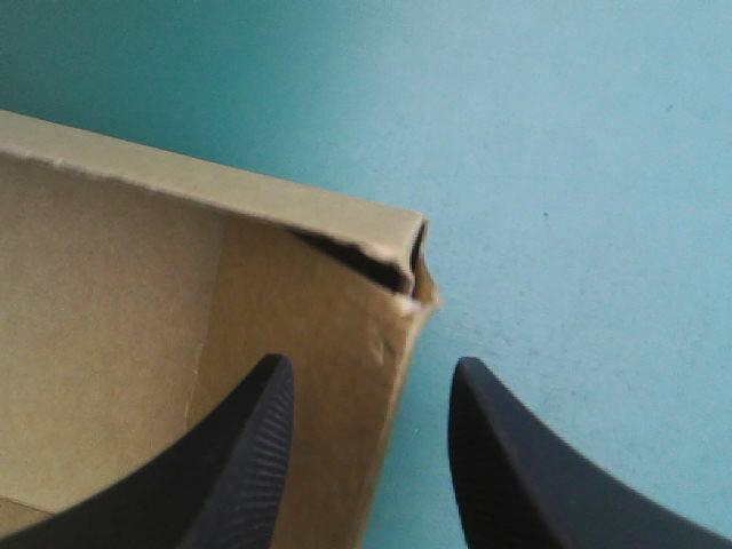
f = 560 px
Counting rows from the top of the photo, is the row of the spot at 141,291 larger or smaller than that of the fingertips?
smaller
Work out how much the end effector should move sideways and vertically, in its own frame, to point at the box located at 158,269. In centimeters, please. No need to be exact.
left: 10, down: 3
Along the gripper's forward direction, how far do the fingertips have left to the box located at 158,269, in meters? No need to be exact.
0.15
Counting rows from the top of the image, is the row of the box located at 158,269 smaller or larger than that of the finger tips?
smaller
